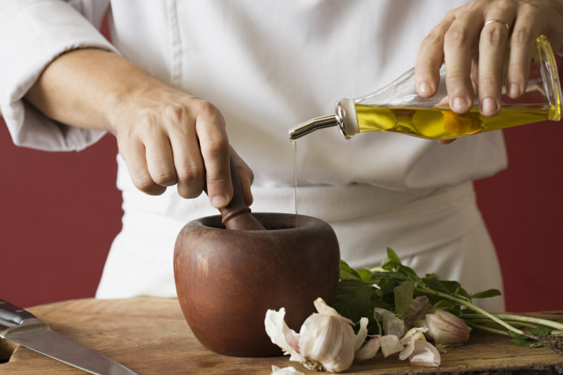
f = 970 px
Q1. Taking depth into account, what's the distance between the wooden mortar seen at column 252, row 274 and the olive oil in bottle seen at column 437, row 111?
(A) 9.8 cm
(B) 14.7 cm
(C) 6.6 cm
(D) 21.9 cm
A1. (D)

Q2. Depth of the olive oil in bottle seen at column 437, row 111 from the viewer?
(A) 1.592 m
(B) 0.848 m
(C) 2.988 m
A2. (B)

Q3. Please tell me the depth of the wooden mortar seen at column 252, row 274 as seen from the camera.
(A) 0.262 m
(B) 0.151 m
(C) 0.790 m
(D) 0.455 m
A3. (C)

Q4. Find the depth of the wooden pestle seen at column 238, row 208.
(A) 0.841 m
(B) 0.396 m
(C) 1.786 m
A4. (A)

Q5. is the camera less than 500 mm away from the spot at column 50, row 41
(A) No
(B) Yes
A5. (A)

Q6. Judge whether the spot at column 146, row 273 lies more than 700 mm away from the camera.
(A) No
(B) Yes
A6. (B)

